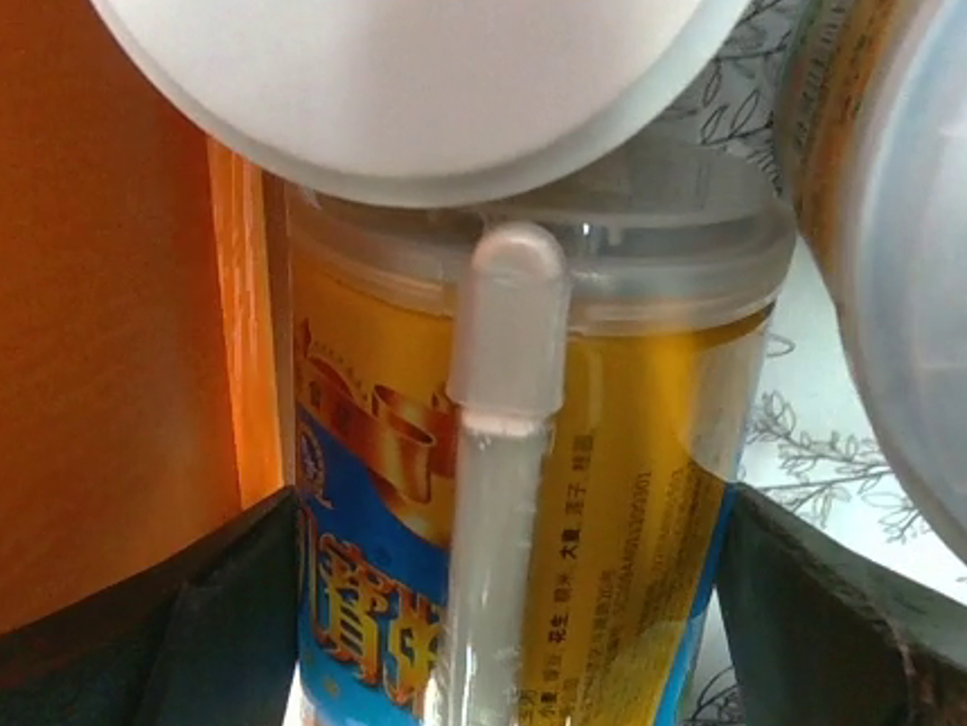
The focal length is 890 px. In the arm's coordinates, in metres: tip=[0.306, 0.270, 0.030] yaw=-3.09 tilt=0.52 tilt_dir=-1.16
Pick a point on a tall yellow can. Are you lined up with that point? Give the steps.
Tall yellow can: pixel (634, 436)
Where the gripper would land: (515, 501)
Offset right in the picture ≈ 0.023 m
Offset up in the picture ≈ 0.033 m
Picture right, in the arm's axes = (cos(yaw), sin(yaw)) = (cos(-3.09), sin(-3.09)) = (-0.999, -0.052)
Picture up, in the arm's axes = (-sin(yaw), cos(yaw)) = (0.052, -0.999)
Move = offset right * picture right + offset up * picture up = 0.023 * (-0.999, -0.052) + 0.033 * (0.052, -0.999) = (-0.021, -0.034) m
Goal = tip + move = (0.306, 0.270) + (-0.021, -0.034) = (0.285, 0.236) m
Distance to move = sqrt((-0.021)^2 + (-0.034)^2) = 0.040 m
Lined up (within 0.02 m)? 0.040 >= 0.02, so no
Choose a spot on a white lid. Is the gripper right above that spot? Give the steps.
White lid: pixel (409, 21)
Where the gripper would land: (515, 501)
Offset right in the picture ≈ 0.003 m
Offset up in the picture ≈ 0.075 m
Picture right, in the arm's axes = (cos(yaw), sin(yaw)) = (cos(-3.09), sin(-3.09)) = (-0.999, -0.052)
Picture up, in the arm's axes = (-sin(yaw), cos(yaw)) = (0.052, -0.999)
Move = offset right * picture right + offset up * picture up = 0.003 * (-0.999, -0.052) + 0.075 * (0.052, -0.999) = (0.001, -0.075) m
Goal = tip + move = (0.306, 0.270) + (0.001, -0.075) = (0.307, 0.195) m
Distance to move = sqrt(0.001^2 + (-0.075)^2) = 0.075 m
Lined up (within 0.02 m)? 0.075 >= 0.02, so no
